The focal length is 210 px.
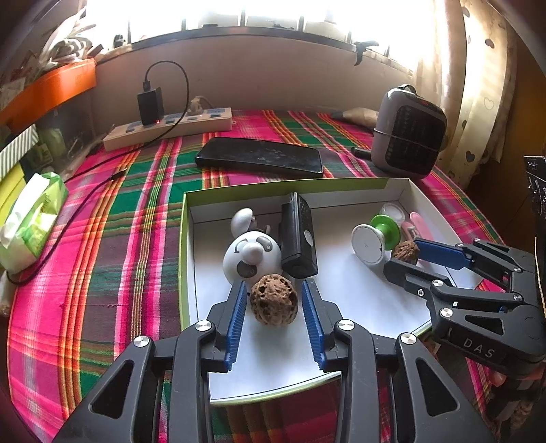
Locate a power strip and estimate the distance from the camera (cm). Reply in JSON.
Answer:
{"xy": [167, 129], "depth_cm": 29.8}

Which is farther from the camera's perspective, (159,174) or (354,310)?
(159,174)

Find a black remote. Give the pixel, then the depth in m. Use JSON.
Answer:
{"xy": [298, 238], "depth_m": 0.140}

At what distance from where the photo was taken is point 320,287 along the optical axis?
147 millimetres

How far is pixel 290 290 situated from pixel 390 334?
8.6cm

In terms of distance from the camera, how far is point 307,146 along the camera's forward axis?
0.312m

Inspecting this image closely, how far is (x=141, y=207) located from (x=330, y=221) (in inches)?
7.61

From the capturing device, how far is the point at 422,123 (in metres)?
0.210

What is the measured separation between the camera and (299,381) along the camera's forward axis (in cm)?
10.1

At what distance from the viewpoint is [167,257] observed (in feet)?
0.504

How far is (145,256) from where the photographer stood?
0.152 m

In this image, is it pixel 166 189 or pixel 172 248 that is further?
pixel 166 189

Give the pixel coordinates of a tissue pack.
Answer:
(30, 222)

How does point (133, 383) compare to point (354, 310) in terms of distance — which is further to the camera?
point (354, 310)

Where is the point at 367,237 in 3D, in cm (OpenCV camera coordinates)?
(7.3, 0.4, 15.2)

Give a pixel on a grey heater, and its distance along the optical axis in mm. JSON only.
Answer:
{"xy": [407, 131], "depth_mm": 224}

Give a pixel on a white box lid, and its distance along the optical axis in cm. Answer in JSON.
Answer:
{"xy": [278, 363], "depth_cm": 10.9}

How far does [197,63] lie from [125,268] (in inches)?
18.05

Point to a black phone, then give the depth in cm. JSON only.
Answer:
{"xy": [260, 157], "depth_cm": 24.8}

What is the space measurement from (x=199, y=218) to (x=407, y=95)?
0.300 m

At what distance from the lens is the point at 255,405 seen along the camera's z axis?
0.298ft

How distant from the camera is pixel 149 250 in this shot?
0.157 metres

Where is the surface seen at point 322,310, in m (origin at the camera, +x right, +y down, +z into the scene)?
(0.023, 0.035, 0.088)
